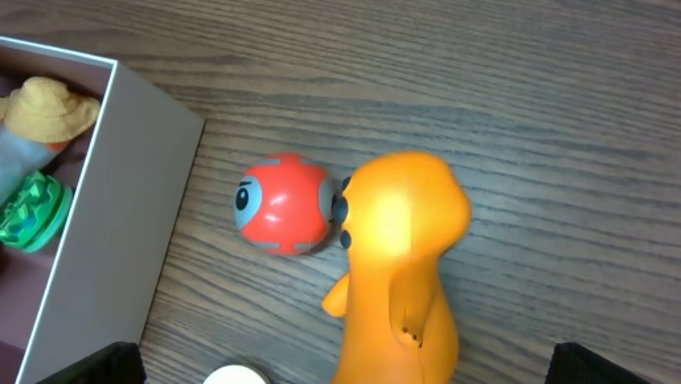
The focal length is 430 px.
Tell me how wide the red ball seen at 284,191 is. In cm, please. Approximately 5.2 cm.
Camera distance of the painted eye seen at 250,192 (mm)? Approximately 228 mm.
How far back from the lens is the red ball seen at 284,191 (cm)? Approximately 22.6 cm.
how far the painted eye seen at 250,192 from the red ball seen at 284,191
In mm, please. Approximately 19 mm.
